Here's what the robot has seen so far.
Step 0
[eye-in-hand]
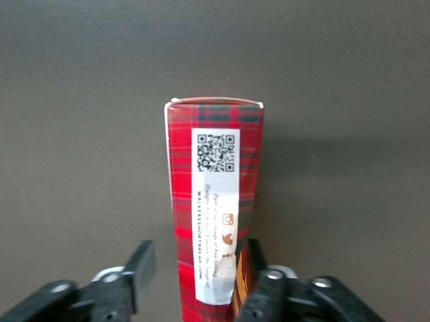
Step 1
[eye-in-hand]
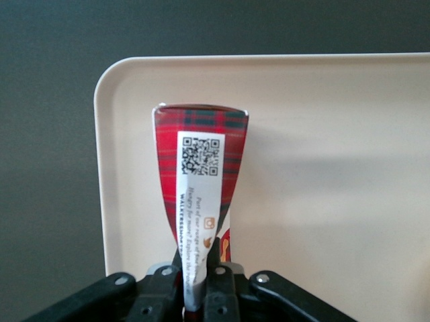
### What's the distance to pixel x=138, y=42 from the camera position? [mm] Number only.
208

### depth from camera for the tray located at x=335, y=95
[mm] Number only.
217

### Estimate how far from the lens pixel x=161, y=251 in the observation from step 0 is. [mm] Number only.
217

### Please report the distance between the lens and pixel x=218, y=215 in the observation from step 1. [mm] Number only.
112

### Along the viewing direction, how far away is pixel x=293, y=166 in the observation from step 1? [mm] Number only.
220

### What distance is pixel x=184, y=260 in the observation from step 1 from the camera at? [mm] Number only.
111

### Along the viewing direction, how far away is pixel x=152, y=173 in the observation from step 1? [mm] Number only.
216

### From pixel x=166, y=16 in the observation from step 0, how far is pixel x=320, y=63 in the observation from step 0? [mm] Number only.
123

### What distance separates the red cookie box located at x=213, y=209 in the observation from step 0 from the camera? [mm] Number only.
110

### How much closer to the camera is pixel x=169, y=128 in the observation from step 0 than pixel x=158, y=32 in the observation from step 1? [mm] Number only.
94

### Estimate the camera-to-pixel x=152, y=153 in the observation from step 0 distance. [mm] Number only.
208

